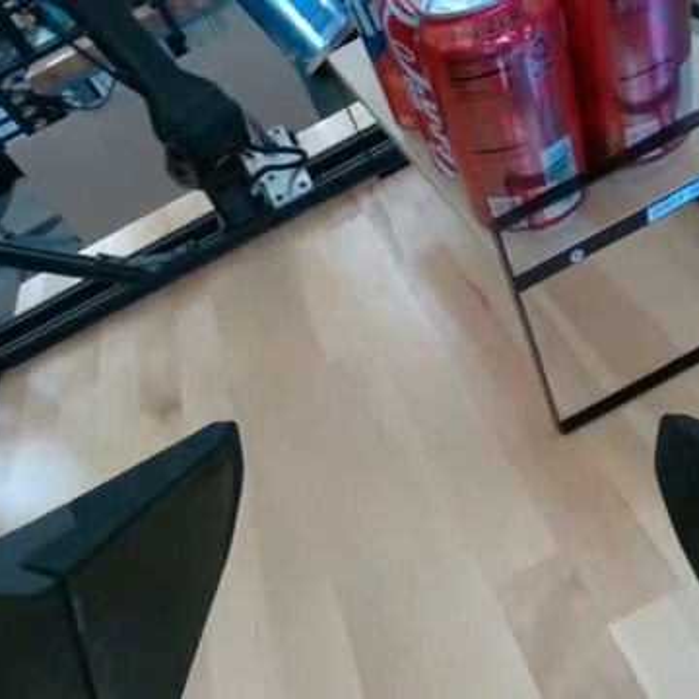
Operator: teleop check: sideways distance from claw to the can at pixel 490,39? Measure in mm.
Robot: right: 33
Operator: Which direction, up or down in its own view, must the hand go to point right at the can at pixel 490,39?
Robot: up
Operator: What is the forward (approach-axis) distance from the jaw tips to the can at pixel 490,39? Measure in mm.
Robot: 194
